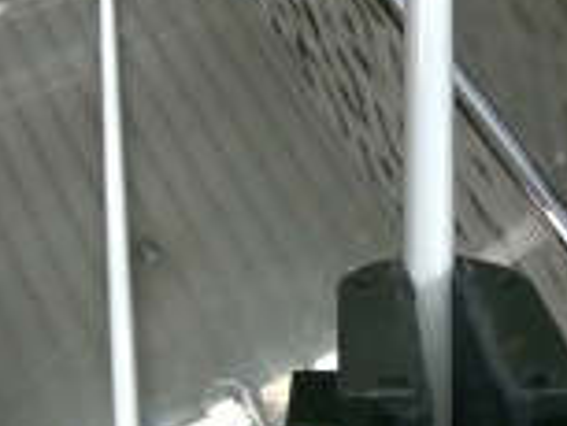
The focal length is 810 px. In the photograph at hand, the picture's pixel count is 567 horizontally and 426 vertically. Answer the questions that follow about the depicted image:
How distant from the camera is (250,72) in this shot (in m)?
0.282

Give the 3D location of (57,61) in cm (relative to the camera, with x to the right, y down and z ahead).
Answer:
(-7.5, -5.1, 28.4)

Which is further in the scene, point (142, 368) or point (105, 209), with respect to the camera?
point (105, 209)

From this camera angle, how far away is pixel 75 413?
0.746ft

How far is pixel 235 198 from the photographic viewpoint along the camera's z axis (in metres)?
0.260

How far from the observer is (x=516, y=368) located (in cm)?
7.4

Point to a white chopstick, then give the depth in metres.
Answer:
(428, 68), 0.086 metres

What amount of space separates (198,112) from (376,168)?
64mm

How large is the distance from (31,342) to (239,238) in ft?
0.222

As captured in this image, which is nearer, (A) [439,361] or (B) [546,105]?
(A) [439,361]

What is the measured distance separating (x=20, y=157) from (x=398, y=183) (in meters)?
0.120

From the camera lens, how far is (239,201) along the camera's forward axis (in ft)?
0.851

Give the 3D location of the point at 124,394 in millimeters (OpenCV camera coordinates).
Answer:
(-44, 51, 225)

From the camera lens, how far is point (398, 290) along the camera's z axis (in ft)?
0.283

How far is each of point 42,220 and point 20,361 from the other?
0.148ft

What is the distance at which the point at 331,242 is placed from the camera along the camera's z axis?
25.3 cm

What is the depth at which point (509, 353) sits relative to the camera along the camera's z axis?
0.252 ft

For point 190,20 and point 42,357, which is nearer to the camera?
point 42,357
